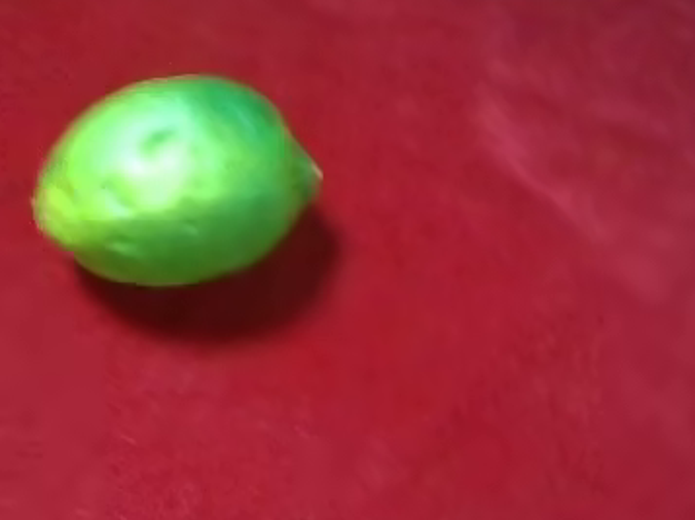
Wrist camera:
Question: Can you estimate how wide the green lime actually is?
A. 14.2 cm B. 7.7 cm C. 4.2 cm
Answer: B

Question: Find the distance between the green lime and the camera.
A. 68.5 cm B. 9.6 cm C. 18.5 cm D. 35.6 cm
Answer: D

